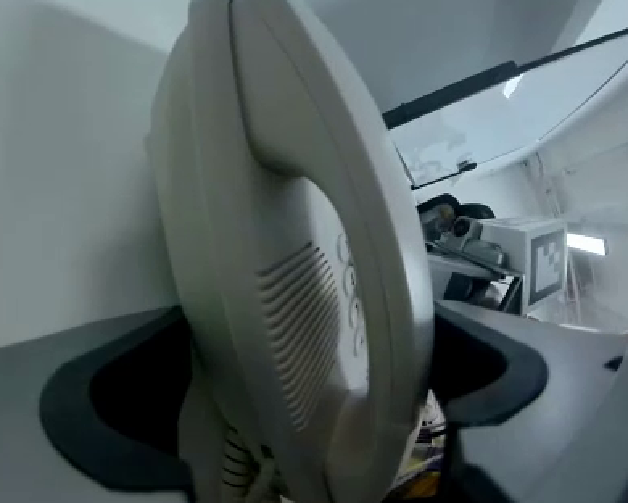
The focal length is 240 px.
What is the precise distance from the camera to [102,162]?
80 mm

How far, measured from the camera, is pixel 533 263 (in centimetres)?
14.2

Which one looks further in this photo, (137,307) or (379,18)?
(379,18)

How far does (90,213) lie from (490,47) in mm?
1129

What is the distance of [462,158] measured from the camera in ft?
3.15

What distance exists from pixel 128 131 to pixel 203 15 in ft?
0.25

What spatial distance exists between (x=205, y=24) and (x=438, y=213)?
1.15 metres

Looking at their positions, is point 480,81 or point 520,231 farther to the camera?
point 480,81

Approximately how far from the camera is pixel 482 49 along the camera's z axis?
1.880 feet

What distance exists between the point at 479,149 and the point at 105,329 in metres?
1.21

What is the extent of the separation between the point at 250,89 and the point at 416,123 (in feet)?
1.74

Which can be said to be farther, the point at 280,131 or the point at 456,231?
the point at 456,231

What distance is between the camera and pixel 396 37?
1.648ft

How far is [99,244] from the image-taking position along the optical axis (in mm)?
79

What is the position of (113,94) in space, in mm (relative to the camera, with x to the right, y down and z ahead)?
(-101, -71, 83)

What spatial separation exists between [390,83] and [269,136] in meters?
0.94

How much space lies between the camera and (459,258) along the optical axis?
0.19m

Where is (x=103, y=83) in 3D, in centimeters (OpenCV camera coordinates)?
(-10.5, -7.6, 7.7)

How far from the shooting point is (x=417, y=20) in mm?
438

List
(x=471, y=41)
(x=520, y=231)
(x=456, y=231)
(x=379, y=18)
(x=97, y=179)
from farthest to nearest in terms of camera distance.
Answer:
(x=471, y=41) > (x=379, y=18) > (x=456, y=231) > (x=520, y=231) > (x=97, y=179)

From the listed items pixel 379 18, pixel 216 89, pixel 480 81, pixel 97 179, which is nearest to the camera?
pixel 216 89

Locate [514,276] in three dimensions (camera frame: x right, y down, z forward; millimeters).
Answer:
(140, 25, 148)

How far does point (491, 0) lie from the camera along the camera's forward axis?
14.04 inches
